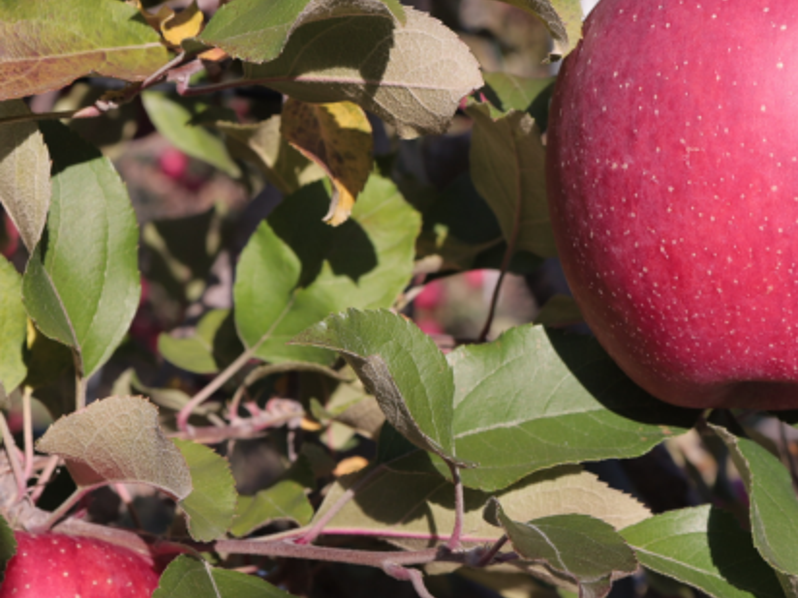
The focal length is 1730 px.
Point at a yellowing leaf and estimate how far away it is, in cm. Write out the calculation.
Position in the image: (334, 148)
Edge pixels: (312, 105), (353, 206)
Size in the image = √((353 − 312)² + (206 − 105)²) = 109 px
Physical size ≈ 2.2 cm
Distance from the camera = focal length × physical size / size in the image = 1730 × 2.2 / 109 = 34.9 cm
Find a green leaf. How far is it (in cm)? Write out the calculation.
Position in the image: (436, 502)
Edge pixels: (320, 506), (638, 502)
Size in the image = √((638 − 320)² + (506 − 502)²) = 318 px
Physical size ≈ 6.5 cm
Distance from the camera = focal length × physical size / size in the image = 1730 × 6.5 / 318 = 35.4 cm
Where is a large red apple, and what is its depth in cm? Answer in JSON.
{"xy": [781, 169], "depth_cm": 30.7}
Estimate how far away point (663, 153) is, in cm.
31.4
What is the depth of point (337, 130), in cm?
35.1
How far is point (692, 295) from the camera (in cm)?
31.7
